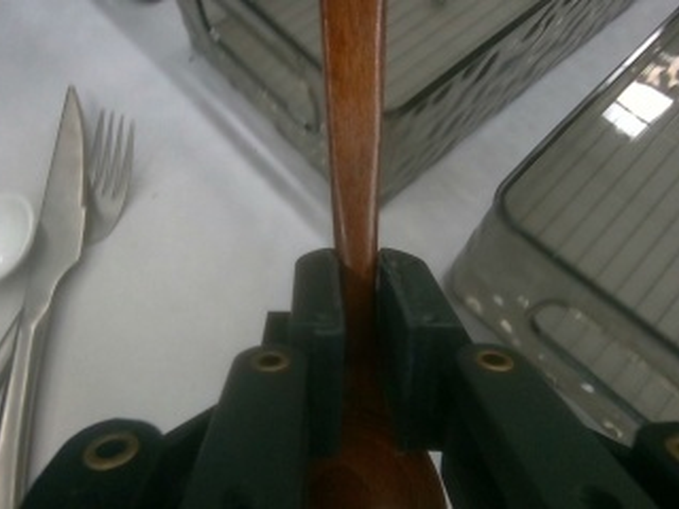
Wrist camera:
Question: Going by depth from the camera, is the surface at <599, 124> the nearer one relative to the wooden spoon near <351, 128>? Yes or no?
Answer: no

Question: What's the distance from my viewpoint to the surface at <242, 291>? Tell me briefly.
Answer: About 210 mm from the camera.

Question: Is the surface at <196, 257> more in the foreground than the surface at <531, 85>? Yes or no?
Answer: yes

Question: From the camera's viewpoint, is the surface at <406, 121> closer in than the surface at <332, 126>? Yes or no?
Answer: no

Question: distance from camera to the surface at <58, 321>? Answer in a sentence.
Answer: The depth is 201 mm.

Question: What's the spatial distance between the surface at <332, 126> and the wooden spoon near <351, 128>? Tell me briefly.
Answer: 4 mm or so.

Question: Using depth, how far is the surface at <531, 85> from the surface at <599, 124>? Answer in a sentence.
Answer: I'd say 40 mm.

